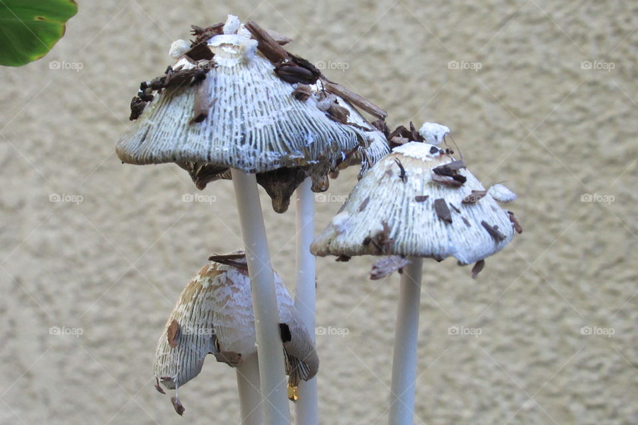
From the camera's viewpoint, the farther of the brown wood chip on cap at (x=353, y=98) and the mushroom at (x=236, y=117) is the brown wood chip on cap.
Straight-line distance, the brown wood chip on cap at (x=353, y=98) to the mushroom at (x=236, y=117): 4.6 cm.
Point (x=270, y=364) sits 24.6 cm from the camera.
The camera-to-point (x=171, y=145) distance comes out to 21.4 cm.
